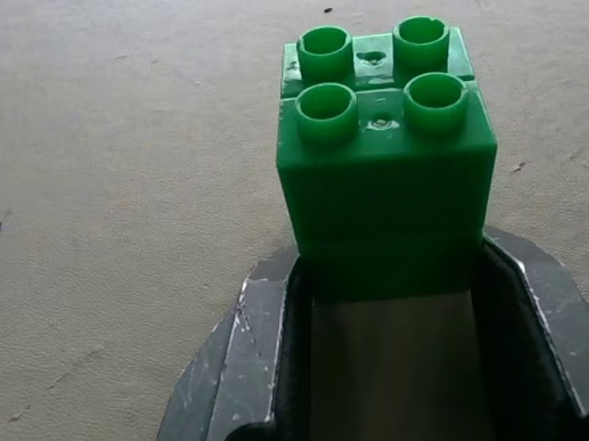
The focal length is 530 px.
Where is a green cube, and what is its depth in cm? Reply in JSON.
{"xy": [388, 142], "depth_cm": 7.5}
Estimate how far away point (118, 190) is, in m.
0.122
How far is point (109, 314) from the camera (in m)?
0.101
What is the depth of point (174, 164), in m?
0.126
